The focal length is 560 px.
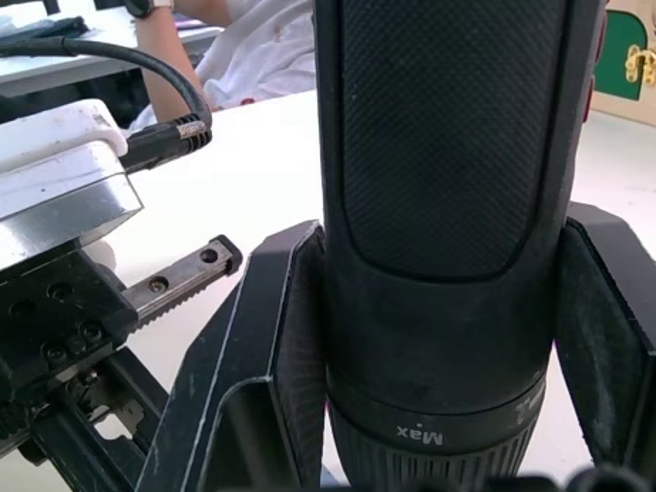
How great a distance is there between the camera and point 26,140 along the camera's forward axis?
116mm

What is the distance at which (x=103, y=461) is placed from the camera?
147mm

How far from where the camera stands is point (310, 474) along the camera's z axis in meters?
0.077

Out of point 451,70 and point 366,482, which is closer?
point 451,70

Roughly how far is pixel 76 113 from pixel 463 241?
3.68 inches

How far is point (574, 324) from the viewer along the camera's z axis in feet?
0.250

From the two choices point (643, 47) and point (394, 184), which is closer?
point (394, 184)

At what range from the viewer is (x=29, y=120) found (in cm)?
11.9

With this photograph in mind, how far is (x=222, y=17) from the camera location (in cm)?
104.3

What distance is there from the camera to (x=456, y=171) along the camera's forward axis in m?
0.066

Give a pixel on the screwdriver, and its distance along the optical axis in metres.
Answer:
(464,90), 0.062 metres

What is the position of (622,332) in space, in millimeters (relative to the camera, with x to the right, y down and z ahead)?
(34, 10, 62)

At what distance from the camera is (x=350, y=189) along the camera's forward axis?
7.3 centimetres

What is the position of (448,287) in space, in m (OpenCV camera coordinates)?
(0.016, 0.006, 0.074)

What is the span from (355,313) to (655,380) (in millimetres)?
40

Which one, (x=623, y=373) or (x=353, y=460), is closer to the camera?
(x=623, y=373)

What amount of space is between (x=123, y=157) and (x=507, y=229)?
0.320ft
